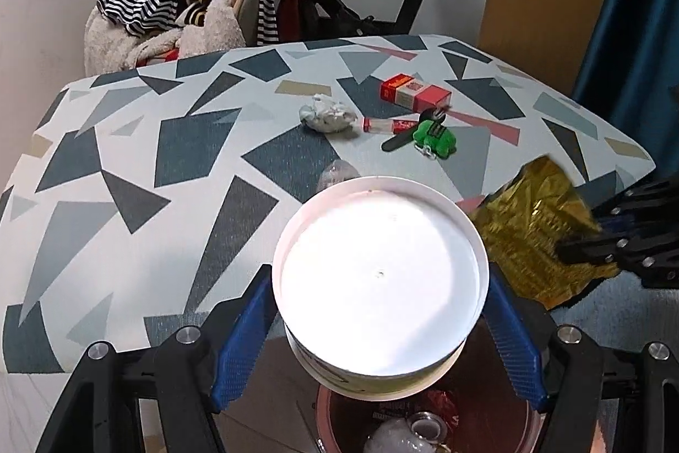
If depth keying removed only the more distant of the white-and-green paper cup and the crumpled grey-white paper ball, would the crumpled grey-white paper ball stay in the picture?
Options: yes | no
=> no
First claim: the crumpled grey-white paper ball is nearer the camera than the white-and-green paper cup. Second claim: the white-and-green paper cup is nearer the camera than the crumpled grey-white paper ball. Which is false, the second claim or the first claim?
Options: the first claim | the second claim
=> the first claim
